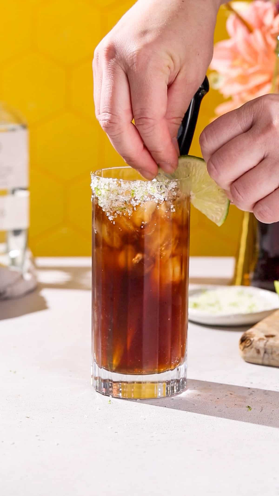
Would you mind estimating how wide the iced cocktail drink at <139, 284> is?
Looks like 5.8 cm.

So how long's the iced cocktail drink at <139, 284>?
That's around 14.3 cm.

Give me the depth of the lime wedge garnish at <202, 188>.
59.7 cm from the camera.

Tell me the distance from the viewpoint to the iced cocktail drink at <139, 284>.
I'd say 56.8 cm.

